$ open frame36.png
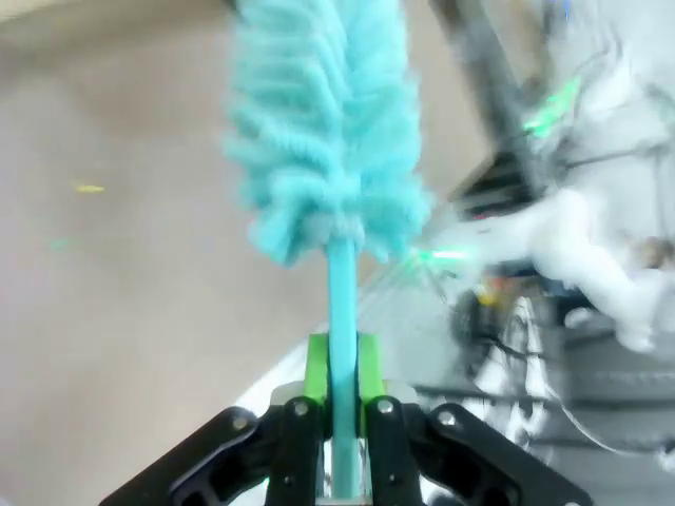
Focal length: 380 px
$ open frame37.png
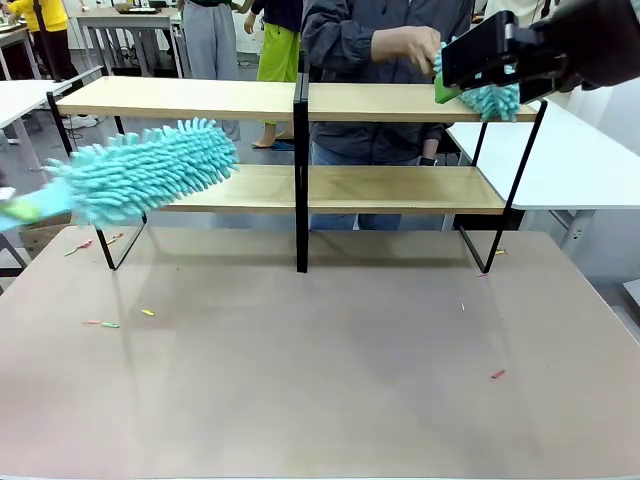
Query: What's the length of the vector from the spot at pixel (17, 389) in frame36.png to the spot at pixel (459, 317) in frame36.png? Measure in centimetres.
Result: About 103.6 centimetres
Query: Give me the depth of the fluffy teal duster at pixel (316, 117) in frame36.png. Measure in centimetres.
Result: About 11.2 centimetres
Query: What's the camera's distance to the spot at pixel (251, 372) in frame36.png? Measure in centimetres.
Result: About 46.4 centimetres
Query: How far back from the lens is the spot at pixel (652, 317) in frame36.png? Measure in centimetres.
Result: About 68.0 centimetres
